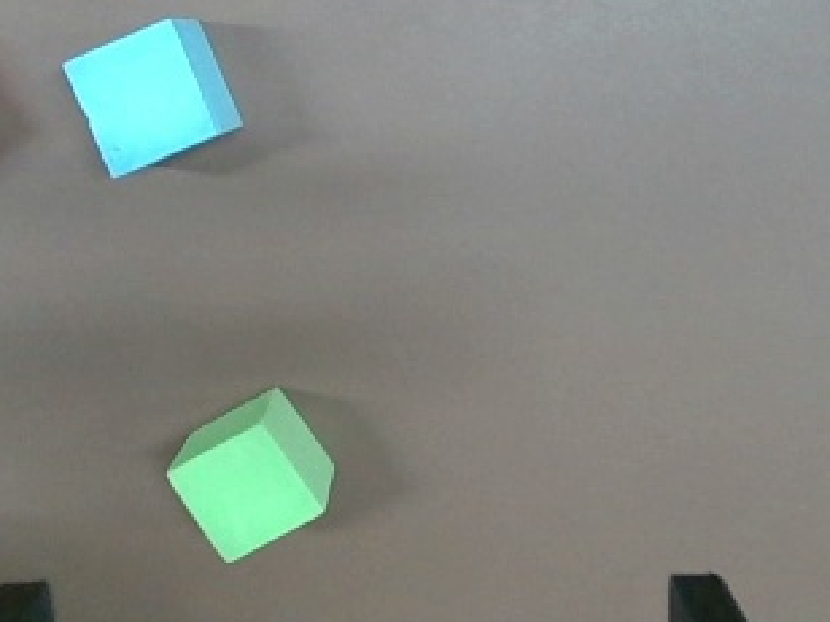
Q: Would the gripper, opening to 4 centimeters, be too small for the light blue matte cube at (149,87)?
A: Yes.
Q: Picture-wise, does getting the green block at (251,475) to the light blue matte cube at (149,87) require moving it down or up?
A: Up.
